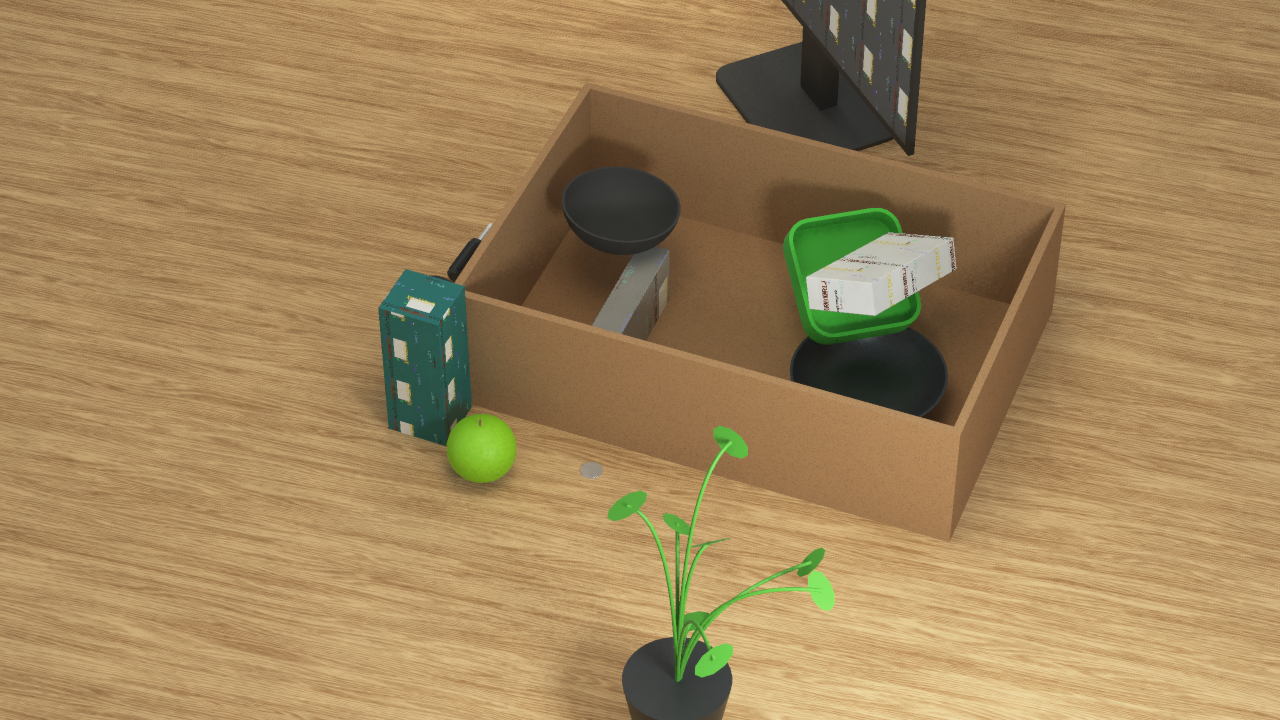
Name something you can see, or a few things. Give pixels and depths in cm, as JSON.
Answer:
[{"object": "bowl", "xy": [620, 209], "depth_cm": 362.1}, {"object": "coin", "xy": [591, 470], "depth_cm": 343.8}]

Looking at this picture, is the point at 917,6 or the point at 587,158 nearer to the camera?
the point at 917,6

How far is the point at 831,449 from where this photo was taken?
131.25 inches

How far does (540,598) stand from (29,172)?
96.6 centimetres

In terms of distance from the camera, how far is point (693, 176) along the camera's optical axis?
3690 millimetres

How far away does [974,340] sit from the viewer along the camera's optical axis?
11.765ft

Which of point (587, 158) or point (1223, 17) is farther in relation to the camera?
point (1223, 17)

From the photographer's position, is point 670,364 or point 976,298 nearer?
point 670,364

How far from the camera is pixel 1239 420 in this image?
3.50 m

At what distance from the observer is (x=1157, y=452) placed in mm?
3459

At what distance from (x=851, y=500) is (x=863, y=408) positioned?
0.15m

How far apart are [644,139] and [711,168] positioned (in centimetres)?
8.9

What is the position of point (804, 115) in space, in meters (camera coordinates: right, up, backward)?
(0.209, 0.311, -3.871)

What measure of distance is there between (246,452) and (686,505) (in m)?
0.51

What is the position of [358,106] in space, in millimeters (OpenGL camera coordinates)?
(-361, 325, -3902)

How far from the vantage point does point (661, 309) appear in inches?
142.33

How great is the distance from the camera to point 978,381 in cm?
330.0

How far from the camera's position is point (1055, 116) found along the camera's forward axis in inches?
152.91
